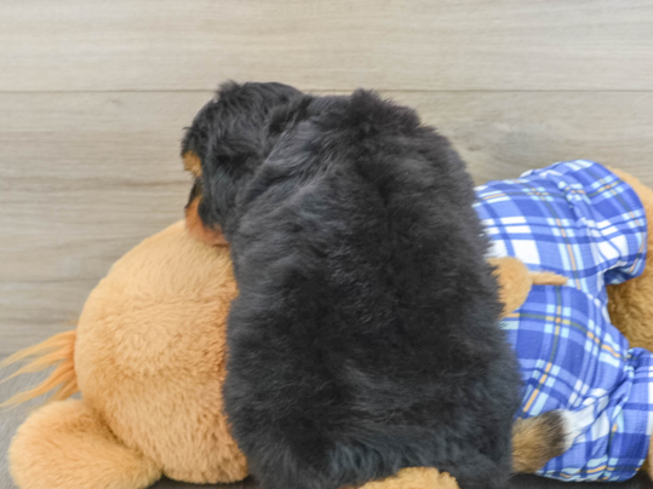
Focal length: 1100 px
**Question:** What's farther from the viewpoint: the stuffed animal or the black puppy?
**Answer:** the stuffed animal

